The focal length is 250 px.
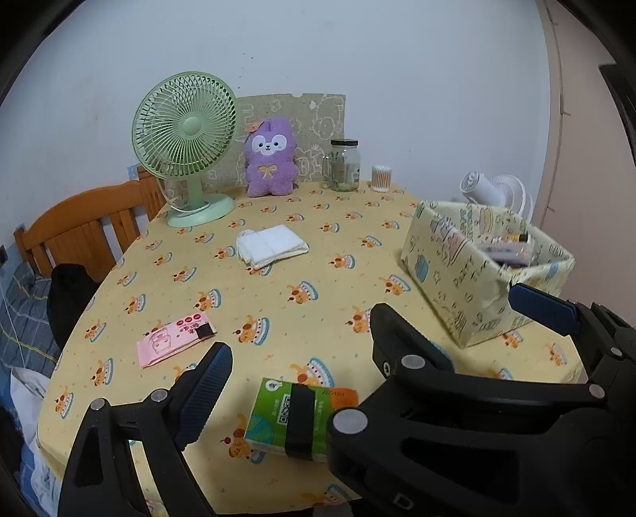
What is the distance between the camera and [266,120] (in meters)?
0.565

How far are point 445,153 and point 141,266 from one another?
0.946m

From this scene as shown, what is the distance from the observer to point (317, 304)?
0.278 metres

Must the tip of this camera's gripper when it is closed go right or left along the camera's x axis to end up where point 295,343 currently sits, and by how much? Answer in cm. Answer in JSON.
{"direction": "left", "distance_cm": 2.4}

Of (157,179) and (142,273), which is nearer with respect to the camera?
(142,273)

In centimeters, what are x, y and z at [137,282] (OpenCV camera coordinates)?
(-28.8, 0.8, 30.8)

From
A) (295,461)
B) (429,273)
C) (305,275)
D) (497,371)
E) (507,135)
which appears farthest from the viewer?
(507,135)

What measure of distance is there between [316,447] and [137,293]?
1.054ft

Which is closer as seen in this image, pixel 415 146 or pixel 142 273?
pixel 142 273

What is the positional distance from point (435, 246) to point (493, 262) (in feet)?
0.277

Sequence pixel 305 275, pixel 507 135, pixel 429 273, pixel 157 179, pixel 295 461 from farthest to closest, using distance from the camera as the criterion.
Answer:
pixel 507 135 → pixel 157 179 → pixel 305 275 → pixel 429 273 → pixel 295 461

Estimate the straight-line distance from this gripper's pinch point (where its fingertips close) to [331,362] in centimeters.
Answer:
9.5

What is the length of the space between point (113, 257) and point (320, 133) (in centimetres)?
85.8

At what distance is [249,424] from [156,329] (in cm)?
17.9

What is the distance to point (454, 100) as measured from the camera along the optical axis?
0.592 metres

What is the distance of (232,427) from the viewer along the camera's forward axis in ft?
0.520

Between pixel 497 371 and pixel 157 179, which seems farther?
pixel 157 179

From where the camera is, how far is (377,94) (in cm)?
57.5

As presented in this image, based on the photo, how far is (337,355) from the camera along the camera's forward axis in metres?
0.221

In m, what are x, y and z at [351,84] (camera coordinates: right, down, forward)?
(0.090, -0.564, 0.549)

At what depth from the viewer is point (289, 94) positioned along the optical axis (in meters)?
0.543

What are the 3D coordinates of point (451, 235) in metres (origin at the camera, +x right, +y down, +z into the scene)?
(0.129, -0.042, 0.215)

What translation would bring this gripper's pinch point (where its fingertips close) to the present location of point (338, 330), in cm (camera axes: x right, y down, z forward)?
(1.9, 1.9, 11.6)

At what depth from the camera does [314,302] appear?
0.281 metres

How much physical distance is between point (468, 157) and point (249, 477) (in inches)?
41.44

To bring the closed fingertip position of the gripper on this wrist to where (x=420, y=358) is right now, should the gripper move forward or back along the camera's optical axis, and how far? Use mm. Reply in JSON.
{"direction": "back", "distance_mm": 64}

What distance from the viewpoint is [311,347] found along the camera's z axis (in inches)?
9.01
